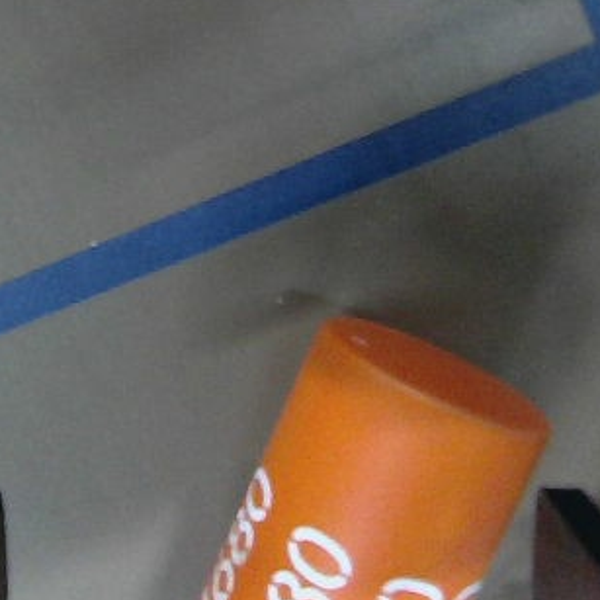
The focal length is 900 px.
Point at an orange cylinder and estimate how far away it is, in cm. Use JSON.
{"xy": [403, 452], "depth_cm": 15.0}
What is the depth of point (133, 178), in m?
0.190
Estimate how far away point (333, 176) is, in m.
0.189
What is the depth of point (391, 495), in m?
0.150
